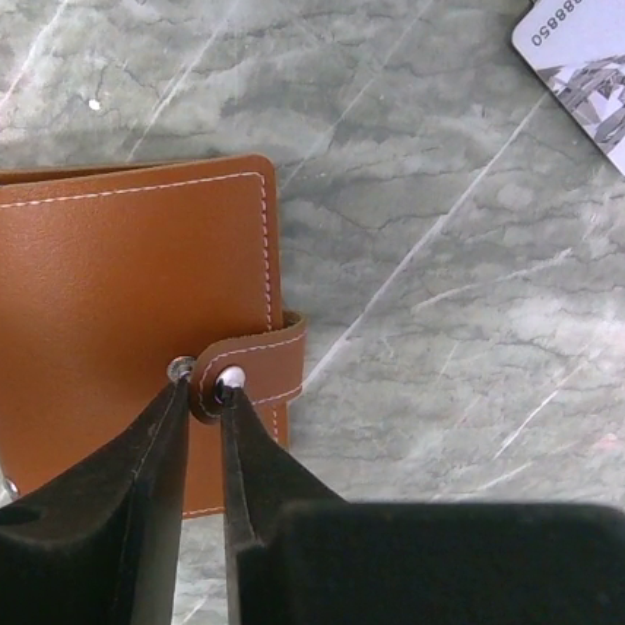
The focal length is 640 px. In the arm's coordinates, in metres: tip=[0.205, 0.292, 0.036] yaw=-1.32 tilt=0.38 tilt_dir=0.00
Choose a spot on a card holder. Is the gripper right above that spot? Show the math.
Card holder: at (104, 262)
Going straight down, the gripper lands at: (195, 334)
Error right in the image ≈ -0.020 m
Error up in the image ≈ 0.032 m
Image right, in the arm's axes = (cos(yaw), sin(yaw)) = (cos(-1.32), sin(-1.32)) = (0.248, -0.969)
Image up, in the arm's axes = (-sin(yaw), cos(yaw)) = (0.969, 0.248)
Move = error right · image right + error up · image up = -0.020 · (0.248, -0.969) + 0.032 · (0.969, 0.248) = (0.026, 0.027) m
Goal = tip + move = (0.205, 0.292) + (0.026, 0.027) = (0.231, 0.319) m
Distance to move = √(0.026² + 0.027²) = 0.037 m
Lined up (within 0.02 m)? 0.037 ≥ 0.02, so no
